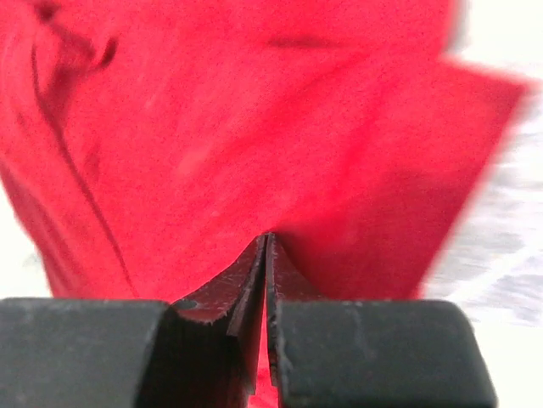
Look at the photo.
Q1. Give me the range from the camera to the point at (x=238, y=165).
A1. The image puts the point at (x=238, y=165) at a depth of 136 mm.

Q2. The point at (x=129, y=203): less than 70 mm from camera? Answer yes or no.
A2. no

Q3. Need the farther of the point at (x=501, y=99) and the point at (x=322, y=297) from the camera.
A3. Depth comparison of the point at (x=501, y=99) and the point at (x=322, y=297): the farther is the point at (x=501, y=99).

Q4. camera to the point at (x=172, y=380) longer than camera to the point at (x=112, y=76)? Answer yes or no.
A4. no

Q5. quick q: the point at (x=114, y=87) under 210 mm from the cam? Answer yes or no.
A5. yes

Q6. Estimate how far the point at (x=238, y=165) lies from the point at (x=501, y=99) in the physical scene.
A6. In the real scene, the point at (x=501, y=99) and the point at (x=238, y=165) are separated by 93 mm, point to point.

